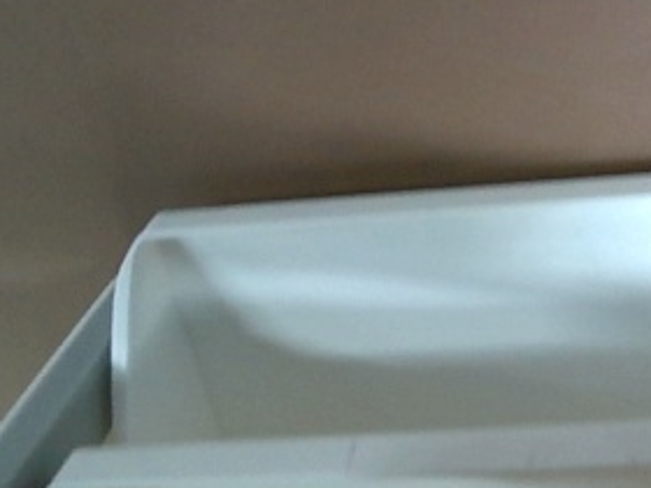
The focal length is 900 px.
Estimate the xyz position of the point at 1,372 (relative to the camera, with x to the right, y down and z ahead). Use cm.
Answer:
(-10.5, 4.2, 32.5)

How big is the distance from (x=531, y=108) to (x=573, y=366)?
0.07 metres

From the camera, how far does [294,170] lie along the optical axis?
0.26 metres

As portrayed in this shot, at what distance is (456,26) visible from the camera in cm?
22.5

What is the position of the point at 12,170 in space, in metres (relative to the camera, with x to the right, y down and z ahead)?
(-0.089, -0.022, 0.278)

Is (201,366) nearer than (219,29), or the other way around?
(219,29)

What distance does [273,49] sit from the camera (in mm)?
240

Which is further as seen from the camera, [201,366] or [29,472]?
[201,366]

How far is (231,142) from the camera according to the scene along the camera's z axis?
25.8cm

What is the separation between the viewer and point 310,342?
10.20 inches

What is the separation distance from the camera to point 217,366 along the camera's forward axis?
0.866ft

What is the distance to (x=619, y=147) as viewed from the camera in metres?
0.23

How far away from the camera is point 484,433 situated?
0.636 feet

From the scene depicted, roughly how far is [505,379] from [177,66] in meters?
0.12

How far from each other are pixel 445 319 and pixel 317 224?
4.3cm

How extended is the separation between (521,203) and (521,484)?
0.07 meters

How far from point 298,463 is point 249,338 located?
6.7cm

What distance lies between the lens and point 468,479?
0.19 metres

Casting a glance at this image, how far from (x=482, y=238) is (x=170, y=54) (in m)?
0.10

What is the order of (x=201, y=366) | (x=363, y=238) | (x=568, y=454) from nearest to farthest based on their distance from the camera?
(x=568, y=454)
(x=363, y=238)
(x=201, y=366)

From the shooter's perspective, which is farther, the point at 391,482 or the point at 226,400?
the point at 226,400

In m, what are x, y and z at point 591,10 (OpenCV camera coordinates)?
(0.066, -0.058, 0.214)

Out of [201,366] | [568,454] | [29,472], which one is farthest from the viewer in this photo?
[201,366]
